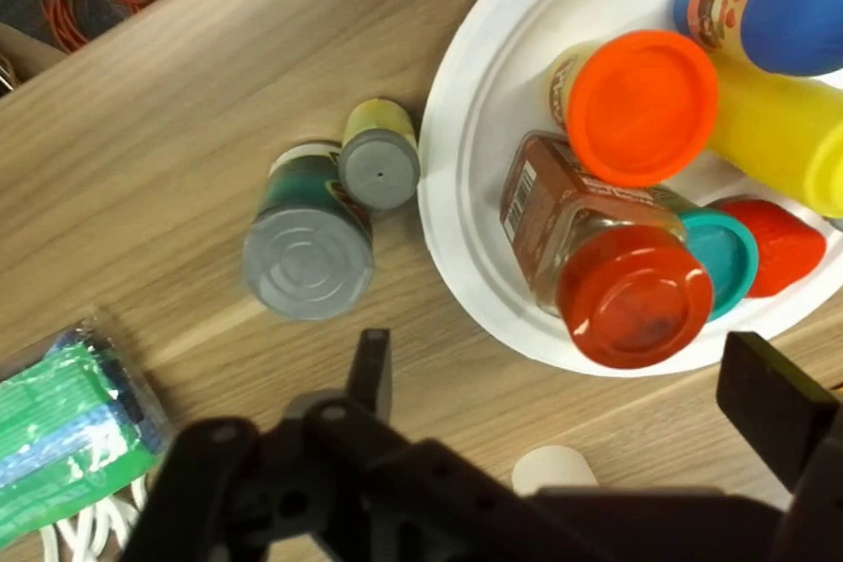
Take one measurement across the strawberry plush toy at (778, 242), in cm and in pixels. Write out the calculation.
Physical size ≈ 3.6 cm
Endpoints: (767, 202), (791, 284)
Size in pixels = √((791 − 767)² + (284 − 202)²) = 85 px
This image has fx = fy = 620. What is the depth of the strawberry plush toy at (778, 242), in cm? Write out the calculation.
Distance from the camera = focal length × physical size ÷ size in pixels = 620 × 3.6 ÷ 85 = 26.3 cm
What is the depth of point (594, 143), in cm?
20.4
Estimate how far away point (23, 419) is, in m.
0.27
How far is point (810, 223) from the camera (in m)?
0.29
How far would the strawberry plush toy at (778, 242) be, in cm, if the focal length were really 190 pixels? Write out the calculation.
Distance from the camera = focal length × physical size ÷ size in pixels = 190 × 3.6 ÷ 85 = 8.0 cm
